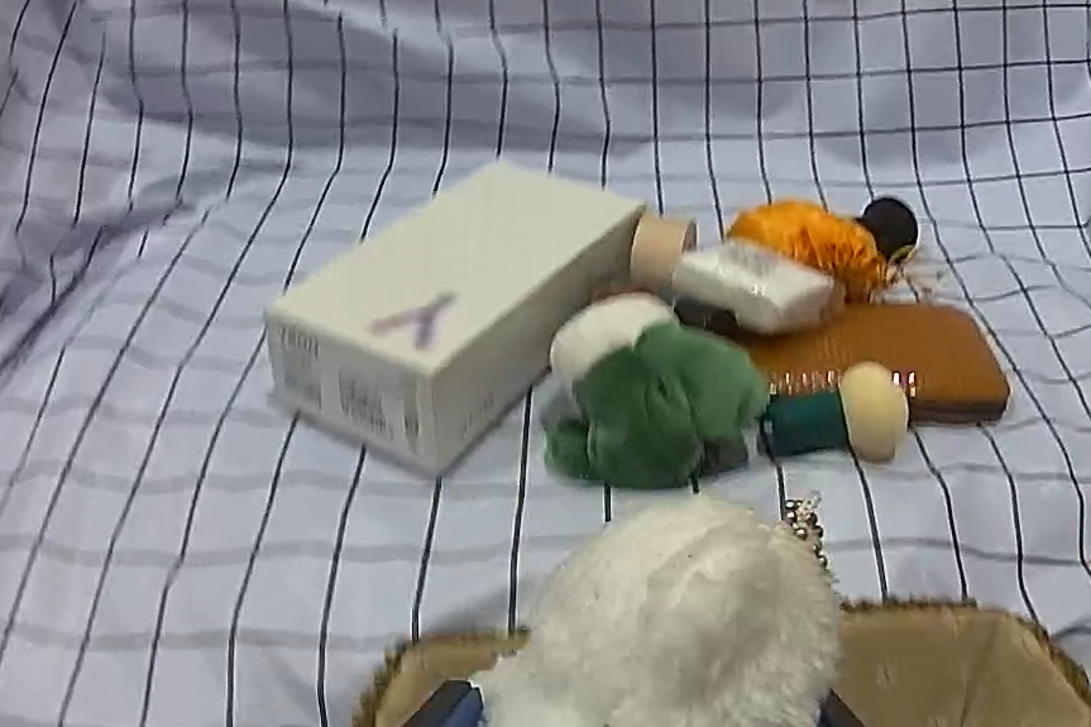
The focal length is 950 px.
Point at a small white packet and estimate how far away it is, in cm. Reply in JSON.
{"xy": [751, 285], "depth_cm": 40.6}
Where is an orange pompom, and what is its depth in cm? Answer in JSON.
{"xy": [810, 235], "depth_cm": 44.2}
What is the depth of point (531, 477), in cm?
38.8
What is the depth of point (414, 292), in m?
0.381
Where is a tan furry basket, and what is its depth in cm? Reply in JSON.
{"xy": [985, 688], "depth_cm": 32.1}
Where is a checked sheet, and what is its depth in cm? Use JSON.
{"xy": [254, 100], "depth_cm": 52.7}
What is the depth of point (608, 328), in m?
0.364
